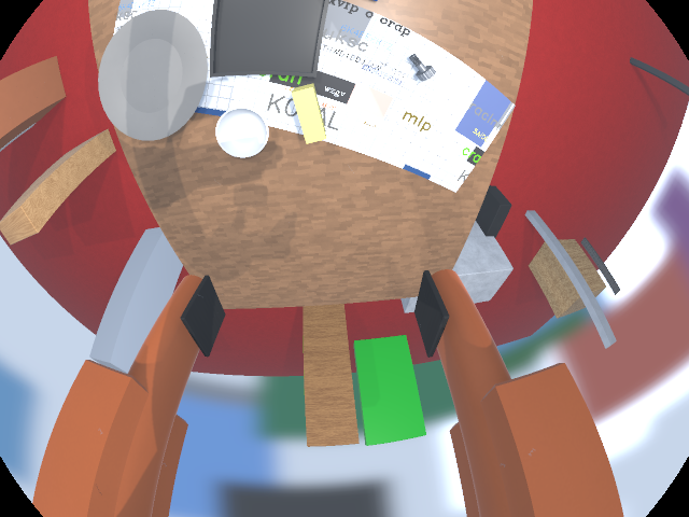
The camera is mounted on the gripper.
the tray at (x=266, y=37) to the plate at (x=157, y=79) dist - 18 centimeters
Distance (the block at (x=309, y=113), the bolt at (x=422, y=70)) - 18 centimeters
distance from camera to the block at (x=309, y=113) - 29 centimeters
